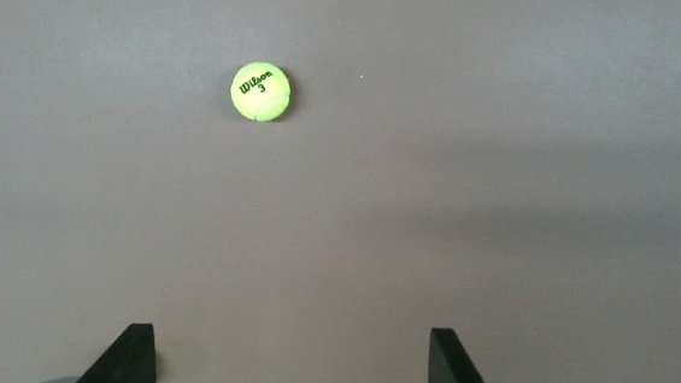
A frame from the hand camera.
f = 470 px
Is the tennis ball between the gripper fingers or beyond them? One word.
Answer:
Beyond
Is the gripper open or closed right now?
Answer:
The gripper is open.
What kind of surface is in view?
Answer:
A plain, smooth grey surface
With depth held fixed, what translation aligns the gripper with the ball seen at (262, 93)? Don't use digits.
Answer:
left: two inches, up: five inches
